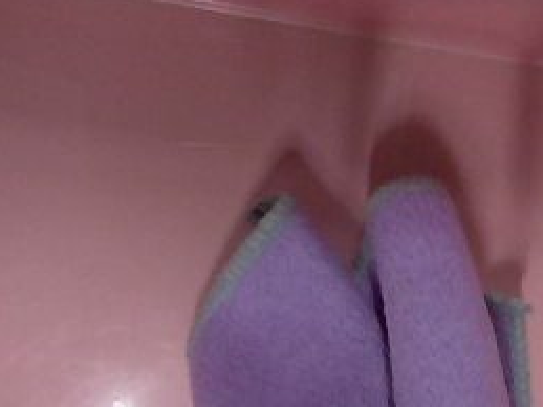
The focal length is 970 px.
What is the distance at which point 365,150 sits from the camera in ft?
0.92

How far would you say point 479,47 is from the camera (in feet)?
0.90

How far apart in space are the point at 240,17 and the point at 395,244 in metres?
0.08

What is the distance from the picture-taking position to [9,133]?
278 millimetres

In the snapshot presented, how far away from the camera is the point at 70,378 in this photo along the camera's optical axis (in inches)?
11.29

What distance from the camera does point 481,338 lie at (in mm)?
234

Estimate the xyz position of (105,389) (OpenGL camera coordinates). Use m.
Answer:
(-0.047, -0.054, -0.287)

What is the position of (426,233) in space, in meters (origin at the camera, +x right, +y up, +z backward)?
(0.039, -0.008, -0.242)

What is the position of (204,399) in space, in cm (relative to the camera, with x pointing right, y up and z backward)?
(-1.7, -5.2, -25.9)

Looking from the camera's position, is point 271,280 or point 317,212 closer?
point 271,280

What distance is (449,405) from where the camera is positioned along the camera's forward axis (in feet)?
0.73

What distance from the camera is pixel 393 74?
0.28 m

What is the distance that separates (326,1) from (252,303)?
0.08 metres

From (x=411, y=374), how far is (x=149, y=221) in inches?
3.65

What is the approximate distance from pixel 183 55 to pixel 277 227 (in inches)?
2.23

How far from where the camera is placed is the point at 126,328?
28.5cm

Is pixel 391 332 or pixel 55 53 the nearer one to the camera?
pixel 391 332

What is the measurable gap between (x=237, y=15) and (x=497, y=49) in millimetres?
75

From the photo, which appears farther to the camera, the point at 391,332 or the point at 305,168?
the point at 305,168

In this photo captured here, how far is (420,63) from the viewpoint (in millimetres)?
278
